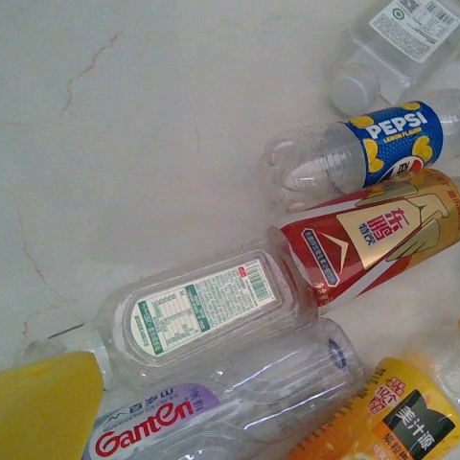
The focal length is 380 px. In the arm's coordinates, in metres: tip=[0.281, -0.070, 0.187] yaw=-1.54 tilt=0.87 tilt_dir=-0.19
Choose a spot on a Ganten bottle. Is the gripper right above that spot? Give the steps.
Ganten bottle: at (215, 411)
Going straight down, the gripper lands at: (232, 379)
Gap right in the picture ≈ -0.009 m
Gap up in the picture ≈ -0.016 m
Picture right, in the arm's axes = (cos(yaw), sin(yaw)) = (cos(-1.54), sin(-1.54)) = (0.031, -1.000)
Picture up, in the arm's axes = (-sin(yaw), cos(yaw)) = (1.000, 0.031)
Move = gap right × picture right + gap up × picture up = -0.009 × (0.031, -1.000) + (-0.016) × (1.000, 0.031) = (-0.016, 0.009) m
New position = tip + move = (0.281, -0.070) + (-0.016, 0.009) = (0.265, -0.061) m
Length of the move = √((-0.016)² + 0.009²) = 0.018 m
Lined up (within 0.02 m)? 0.018 < 0.02, so yes
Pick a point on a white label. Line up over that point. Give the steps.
White label: at (195, 311)
Going straight down, the gripper lands at: (232, 379)
Gap right in the picture ≈ -0.023 m
Gap up in the picture ≈ 0.034 m
Picture right, in the arm's axes = (cos(yaw), sin(yaw)) = (cos(-1.54), sin(-1.54)) = (0.031, -1.000)
Picture up, in the arm's axes = (-sin(yaw), cos(yaw)) = (1.000, 0.031)
Move = gap right × picture right + gap up × picture up = -0.023 × (0.031, -1.000) + 0.034 × (1.000, 0.031) = (0.033, 0.024) m
New position = tip + move = (0.281, -0.070) + (0.033, 0.024) = (0.314, -0.046) m
Length of the move = √(0.033² + 0.024²) = 0.041 m
Lined up to begin with (within 0.02 m)? 0.041 ≥ 0.02, so no
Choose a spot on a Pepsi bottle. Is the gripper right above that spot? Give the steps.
Pepsi bottle: at (387, 144)
Going straight down, the gripper lands at: (232, 379)
Gap right in the picture ≈ 0.102 m
Gap up in the picture ≈ 0.156 m
Picture right, in the arm's axes = (cos(yaw), sin(yaw)) = (cos(-1.54), sin(-1.54)) = (0.031, -1.000)
Picture up, in the arm's axes = (-sin(yaw), cos(yaw)) = (1.000, 0.031)
Move = gap right × picture right + gap up × picture up = 0.102 × (0.031, -1.000) + 0.156 × (1.000, 0.031) = (0.159, -0.097) m
New position = tip + move = (0.281, -0.070) + (0.159, -0.097) = (0.440, -0.167) m
Length of the move = √(0.159² + (-0.097)²) = 0.186 m
Lined up (within 0.02 m)? 0.186 ≥ 0.02, so no
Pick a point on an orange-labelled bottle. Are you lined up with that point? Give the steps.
Orange-labelled bottle: at (396, 418)
Going straight down, the gripper lands at: (232, 379)
Gap right in the picture ≈ 0.089 m
Gap up in the picture ≈ -0.022 m
Picture right, in the arm's axes = (cos(yaw), sin(yaw)) = (cos(-1.54), sin(-1.54)) = (0.031, -1.000)
Picture up, in the arm's axes = (-sin(yaw), cos(yaw)) = (1.000, 0.031)
Move = gap right × picture right + gap up × picture up = 0.089 × (0.031, -1.000) + (-0.022) × (1.000, 0.031) = (-0.019, -0.090) m
New position = tip + move = (0.281, -0.070) + (-0.019, -0.090) = (0.262, -0.160) m
Length of the move = √((-0.019)² + (-0.090)²) = 0.092 m
Lined up (within 0.02 m)? 0.092 ≥ 0.02, so no
